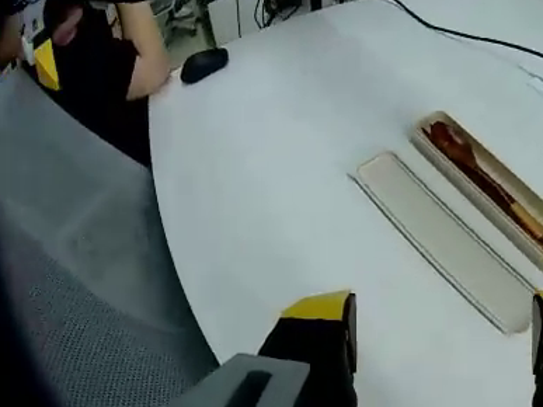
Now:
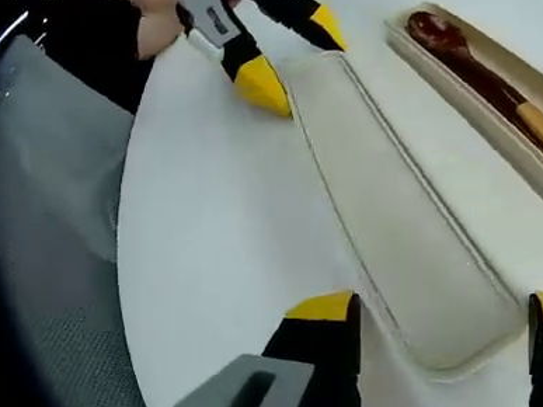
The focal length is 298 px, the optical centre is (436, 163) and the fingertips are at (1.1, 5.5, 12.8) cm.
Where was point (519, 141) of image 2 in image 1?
[510, 223]
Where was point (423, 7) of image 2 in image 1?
[440, 117]
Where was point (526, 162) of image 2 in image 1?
[514, 234]
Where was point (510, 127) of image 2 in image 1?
[507, 217]
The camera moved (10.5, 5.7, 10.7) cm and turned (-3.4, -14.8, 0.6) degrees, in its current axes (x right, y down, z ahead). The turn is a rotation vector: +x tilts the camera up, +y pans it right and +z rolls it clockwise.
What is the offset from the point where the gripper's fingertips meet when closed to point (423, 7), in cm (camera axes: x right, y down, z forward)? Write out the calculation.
In image 1: (440, 117)
Lens distortion: noticeable, but triangulation still works here
Without the rotation = (440, 117) rotated by (3.4, 14.8, -0.6) degrees = (519, 96)
Shift in x = 519 - 423 = 96 px
Pixels from centre = 519 - 436 = 83 px
Depth = (focal length * move right - pixels from centre * move ahead) / shift = (298 * 10.5 - 83 * 10.7) / 96 = (3129 - 888.1) / 96 = 2240.9 / 96 = 23.3 cm
Right of the camera ≈ -1.2 cm
Down from the camera ≈ -13.5 cm
From the fingertips = (right, down, depth) - fingertips = (-1.2, -13.5, 23.3) - (1.1, 5.5, 12.8) = (-2.3, -19.0, 10.5) cm
Is that point where the fingertips would close? no
